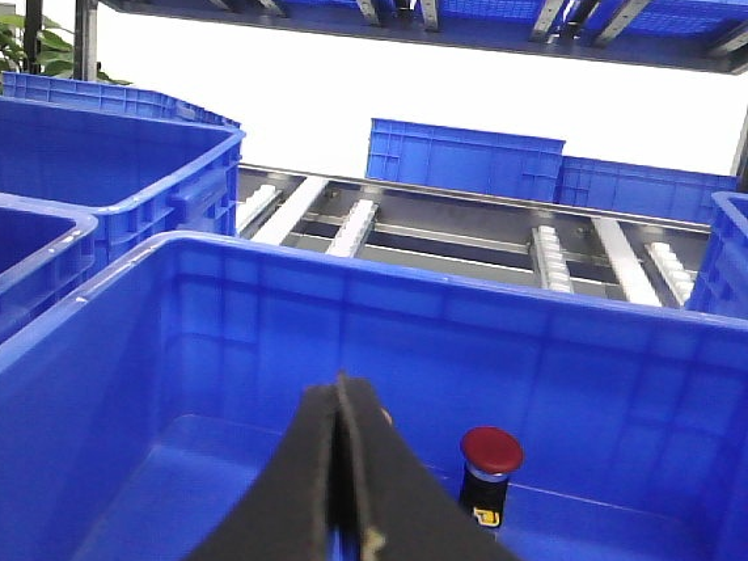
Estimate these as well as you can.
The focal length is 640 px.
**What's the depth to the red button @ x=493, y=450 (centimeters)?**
41.2

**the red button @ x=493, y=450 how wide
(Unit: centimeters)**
3.7

